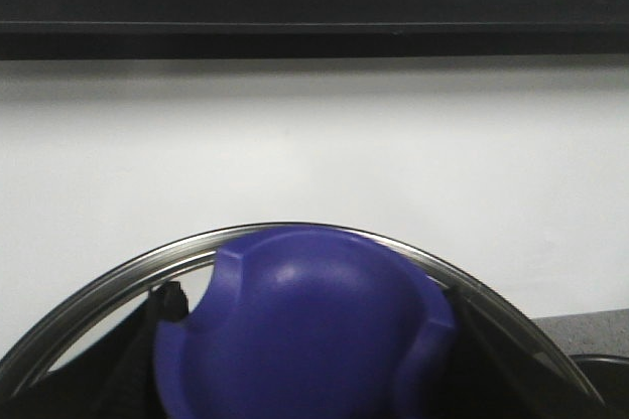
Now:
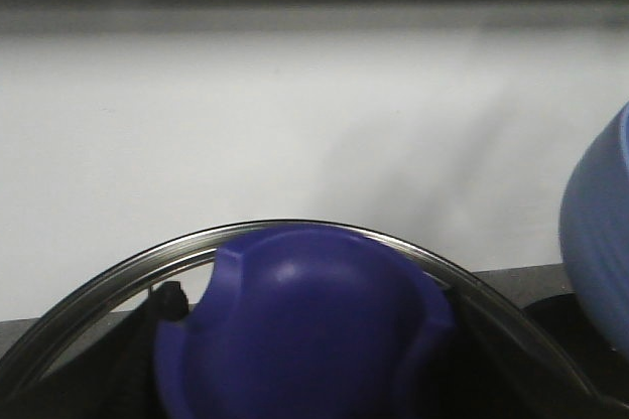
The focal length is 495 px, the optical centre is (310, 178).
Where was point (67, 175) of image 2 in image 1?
[82, 229]
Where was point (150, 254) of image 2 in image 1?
moved
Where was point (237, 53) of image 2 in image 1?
[247, 114]
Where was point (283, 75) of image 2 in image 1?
[291, 133]
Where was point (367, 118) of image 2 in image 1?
[371, 172]
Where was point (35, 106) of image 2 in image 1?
[55, 164]
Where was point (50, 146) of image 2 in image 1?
[68, 202]
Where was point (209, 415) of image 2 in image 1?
on the gripper
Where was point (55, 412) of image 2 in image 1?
on the gripper
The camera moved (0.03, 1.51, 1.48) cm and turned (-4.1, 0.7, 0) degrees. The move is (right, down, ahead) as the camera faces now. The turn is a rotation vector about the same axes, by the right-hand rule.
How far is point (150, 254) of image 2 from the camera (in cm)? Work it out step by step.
Same point in image 1: it moved, so can't triangulate
Depth ≈ 17.5 cm
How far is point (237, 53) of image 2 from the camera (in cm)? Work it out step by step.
Same point in image 1: (247, 114)
Lens distortion: small
Corrected for the turn = (247, 114) rotated by (4.1, -0.7, 0) degrees = (240, 77)
Shift in y = 77 − 53 = 24 px
Pixels from centre = 77 − 178 = -101 px
Depth = (focal length × move down − pixels from centre × move ahead) / shift = (495 × 1.51 − (-101) × 1.48) / 24 = (747.45 − (-149.48)) / 24 = 896.93 / 24 = 37.4 cm
